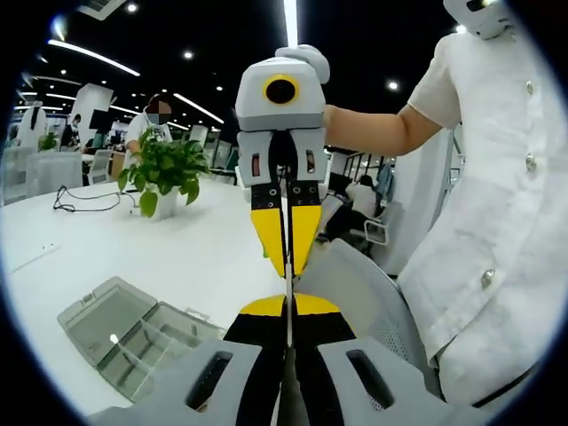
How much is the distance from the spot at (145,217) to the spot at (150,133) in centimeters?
roughly 30.9 cm

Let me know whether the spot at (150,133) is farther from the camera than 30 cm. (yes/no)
yes

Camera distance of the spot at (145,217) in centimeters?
roughly 52.5 cm

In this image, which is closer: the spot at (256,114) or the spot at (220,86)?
the spot at (256,114)

